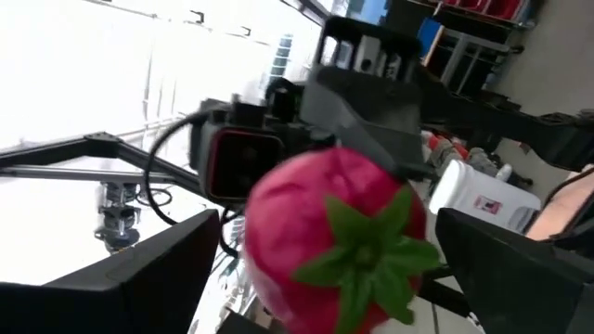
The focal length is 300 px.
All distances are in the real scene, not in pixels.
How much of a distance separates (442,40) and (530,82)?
1309 mm

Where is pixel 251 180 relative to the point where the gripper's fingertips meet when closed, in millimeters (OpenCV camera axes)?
(-41, -11, 84)

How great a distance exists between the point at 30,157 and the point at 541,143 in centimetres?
94.0

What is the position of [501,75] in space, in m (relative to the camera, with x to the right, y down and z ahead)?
(2.549, -1.172, 3.724)

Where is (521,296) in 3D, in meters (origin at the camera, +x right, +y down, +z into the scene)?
(0.053, 0.030, 0.070)

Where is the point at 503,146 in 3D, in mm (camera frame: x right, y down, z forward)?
(2046, -229, 2965)

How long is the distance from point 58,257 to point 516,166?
393.9cm

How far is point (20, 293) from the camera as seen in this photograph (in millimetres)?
39

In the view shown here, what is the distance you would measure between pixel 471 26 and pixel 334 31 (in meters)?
4.595

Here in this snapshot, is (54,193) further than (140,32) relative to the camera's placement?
No

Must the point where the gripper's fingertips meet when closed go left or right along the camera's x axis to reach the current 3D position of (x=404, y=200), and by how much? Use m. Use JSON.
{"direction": "right", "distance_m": 0.022}

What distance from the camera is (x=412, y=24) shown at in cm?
402.0

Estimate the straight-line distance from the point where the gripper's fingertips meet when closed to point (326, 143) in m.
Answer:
0.082

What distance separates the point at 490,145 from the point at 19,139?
413.4 cm

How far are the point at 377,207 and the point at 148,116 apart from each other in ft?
10.633

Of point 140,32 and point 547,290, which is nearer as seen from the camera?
point 547,290

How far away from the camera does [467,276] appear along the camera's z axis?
8.9 centimetres

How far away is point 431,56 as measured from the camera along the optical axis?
3885mm

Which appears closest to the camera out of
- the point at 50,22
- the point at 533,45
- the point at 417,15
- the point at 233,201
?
the point at 233,201

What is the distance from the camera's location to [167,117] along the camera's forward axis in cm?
310.7

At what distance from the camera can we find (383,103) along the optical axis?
5.99 inches

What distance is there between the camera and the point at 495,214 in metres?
2.113

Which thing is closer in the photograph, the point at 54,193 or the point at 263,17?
the point at 54,193

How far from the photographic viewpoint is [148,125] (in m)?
2.949

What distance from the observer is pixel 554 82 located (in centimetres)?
251.2

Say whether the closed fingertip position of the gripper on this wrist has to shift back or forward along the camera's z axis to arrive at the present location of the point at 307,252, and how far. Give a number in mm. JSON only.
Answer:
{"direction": "back", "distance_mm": 22}

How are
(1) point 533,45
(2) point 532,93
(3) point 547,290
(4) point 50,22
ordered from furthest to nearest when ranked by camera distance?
(1) point 533,45 > (2) point 532,93 > (4) point 50,22 > (3) point 547,290
